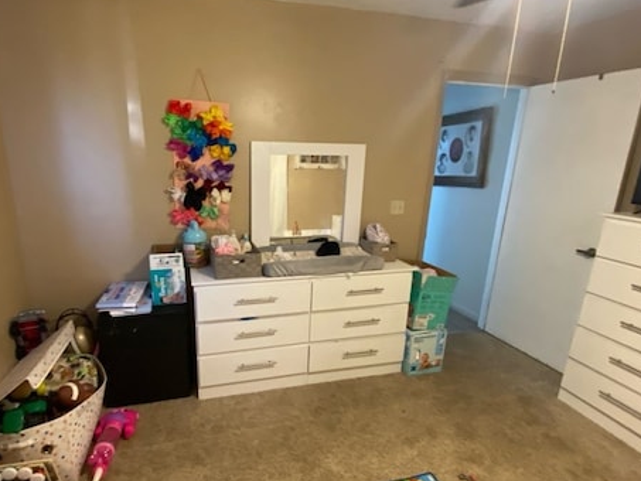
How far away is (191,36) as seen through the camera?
7.07ft

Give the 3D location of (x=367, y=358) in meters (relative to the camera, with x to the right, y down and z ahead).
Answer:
(0.29, 0.79, 2.49)

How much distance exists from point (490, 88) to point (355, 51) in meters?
1.37

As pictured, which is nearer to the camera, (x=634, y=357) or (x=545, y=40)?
(x=634, y=357)

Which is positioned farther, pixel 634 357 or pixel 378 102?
pixel 378 102

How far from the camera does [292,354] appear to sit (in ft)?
7.41

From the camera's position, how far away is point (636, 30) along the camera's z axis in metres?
2.55

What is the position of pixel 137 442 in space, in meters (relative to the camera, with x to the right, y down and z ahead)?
(-0.94, 1.03, 1.74)

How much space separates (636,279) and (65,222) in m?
3.14

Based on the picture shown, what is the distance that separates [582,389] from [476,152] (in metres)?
2.00

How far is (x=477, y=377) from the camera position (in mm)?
2637

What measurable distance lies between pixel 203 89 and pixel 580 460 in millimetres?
2839

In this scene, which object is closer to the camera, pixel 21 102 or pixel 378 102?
pixel 21 102

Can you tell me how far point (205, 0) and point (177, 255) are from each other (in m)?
1.48

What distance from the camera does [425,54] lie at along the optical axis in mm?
2711

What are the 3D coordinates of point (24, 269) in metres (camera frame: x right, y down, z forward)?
(-1.82, 0.18, 2.06)

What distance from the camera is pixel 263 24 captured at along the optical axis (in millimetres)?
2297

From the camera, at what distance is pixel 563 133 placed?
9.03 ft

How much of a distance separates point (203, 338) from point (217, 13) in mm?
1901

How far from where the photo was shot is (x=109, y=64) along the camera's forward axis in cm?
203

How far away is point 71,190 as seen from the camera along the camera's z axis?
6.82ft
